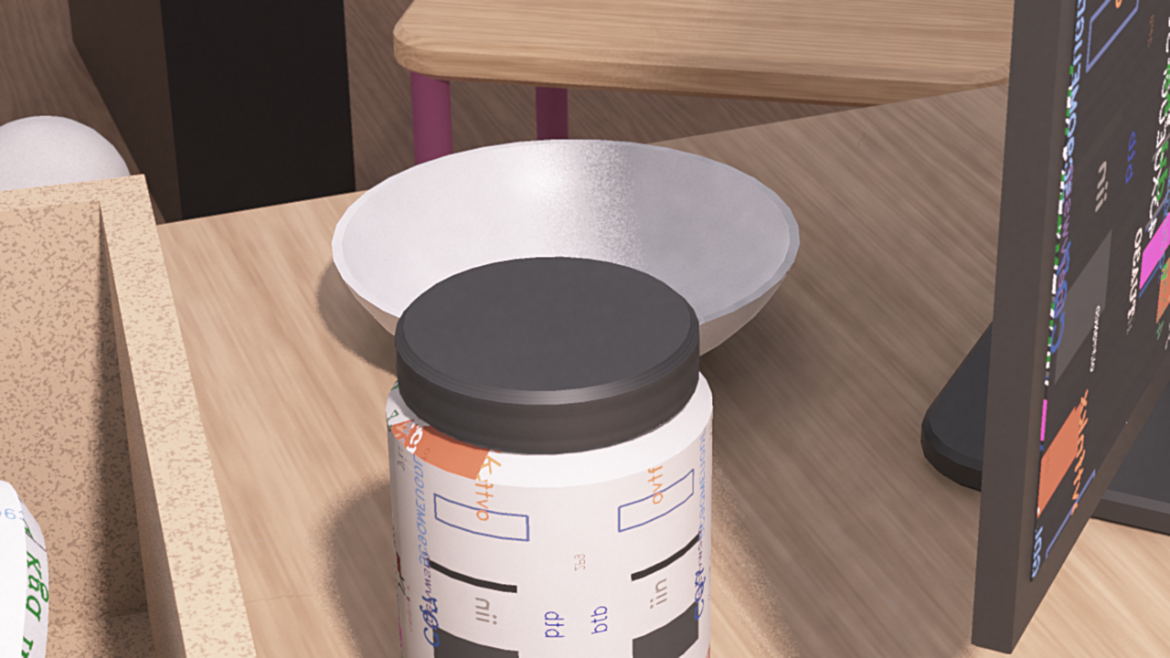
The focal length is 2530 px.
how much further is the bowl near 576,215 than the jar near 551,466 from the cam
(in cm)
30.3 cm
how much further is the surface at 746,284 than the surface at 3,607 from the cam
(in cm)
31.6 cm
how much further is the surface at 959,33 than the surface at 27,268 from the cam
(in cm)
115.0 cm
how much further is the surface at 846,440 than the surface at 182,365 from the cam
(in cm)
20.3 cm
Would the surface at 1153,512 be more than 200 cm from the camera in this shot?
No
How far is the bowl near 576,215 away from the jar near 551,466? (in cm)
31.0 cm
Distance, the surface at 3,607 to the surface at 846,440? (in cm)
32.1 cm
